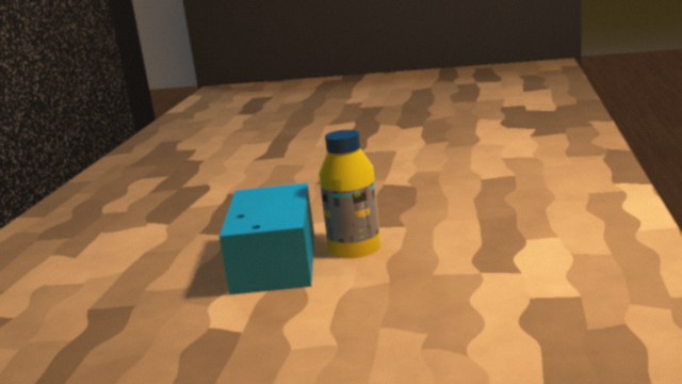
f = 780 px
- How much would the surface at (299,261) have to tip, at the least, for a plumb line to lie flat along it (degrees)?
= 0
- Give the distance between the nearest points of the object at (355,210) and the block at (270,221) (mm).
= 13
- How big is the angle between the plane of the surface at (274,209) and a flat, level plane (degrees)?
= 0
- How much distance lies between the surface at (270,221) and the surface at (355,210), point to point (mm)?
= 77
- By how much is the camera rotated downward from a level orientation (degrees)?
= 20
